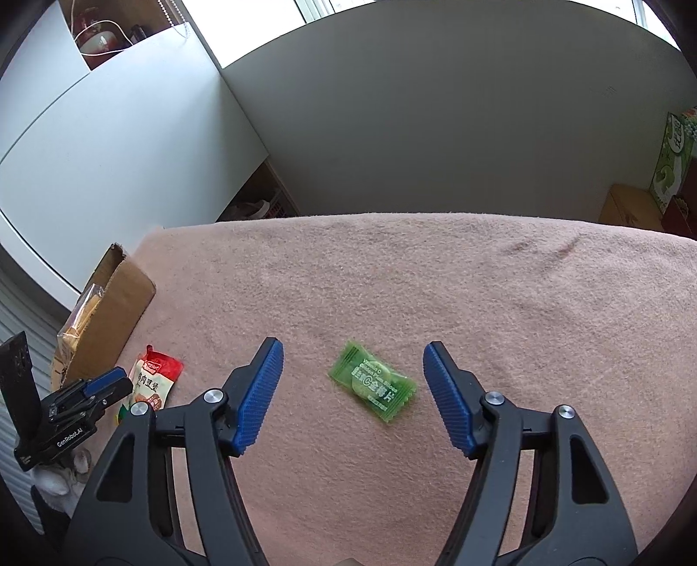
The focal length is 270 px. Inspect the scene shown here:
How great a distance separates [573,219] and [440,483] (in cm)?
75.4

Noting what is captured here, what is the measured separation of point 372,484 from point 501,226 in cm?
17.5

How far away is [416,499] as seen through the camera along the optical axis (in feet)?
0.297

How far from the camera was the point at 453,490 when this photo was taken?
87 millimetres

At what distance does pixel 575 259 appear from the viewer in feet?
0.410

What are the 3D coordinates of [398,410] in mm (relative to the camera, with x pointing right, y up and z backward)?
(24, -67, -120)

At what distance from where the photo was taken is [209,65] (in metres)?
0.477

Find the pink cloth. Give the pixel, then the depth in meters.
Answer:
[435, 283], 0.156 meters

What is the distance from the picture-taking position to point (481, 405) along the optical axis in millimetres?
71

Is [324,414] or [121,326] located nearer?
[324,414]

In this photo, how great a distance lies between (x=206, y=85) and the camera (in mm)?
493

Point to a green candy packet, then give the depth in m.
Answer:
(372, 385), 0.131 m

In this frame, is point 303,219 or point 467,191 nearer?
point 303,219

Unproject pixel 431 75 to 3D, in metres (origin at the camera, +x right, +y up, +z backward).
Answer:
(0.167, 0.404, -0.413)

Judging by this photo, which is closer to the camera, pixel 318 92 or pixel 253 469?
pixel 253 469

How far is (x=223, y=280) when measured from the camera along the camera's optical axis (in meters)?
0.232

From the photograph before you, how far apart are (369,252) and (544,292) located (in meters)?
0.121

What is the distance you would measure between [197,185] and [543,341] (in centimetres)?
69.0

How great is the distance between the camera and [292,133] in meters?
0.650
